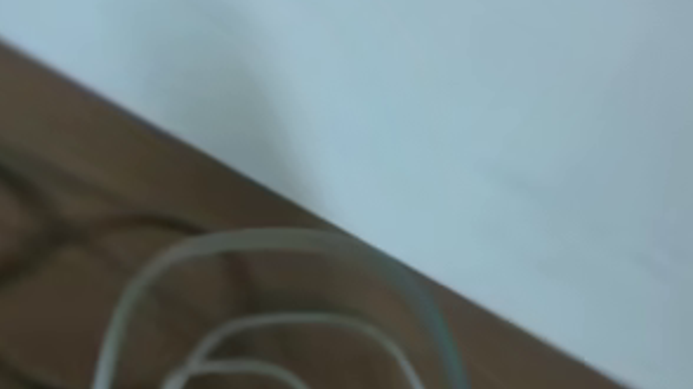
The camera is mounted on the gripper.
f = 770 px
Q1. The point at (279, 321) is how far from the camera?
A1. Its depth is about 58.6 cm.

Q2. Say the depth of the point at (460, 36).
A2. Roughly 50.0 cm from the viewpoint.

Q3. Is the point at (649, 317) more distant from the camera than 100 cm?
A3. Nope

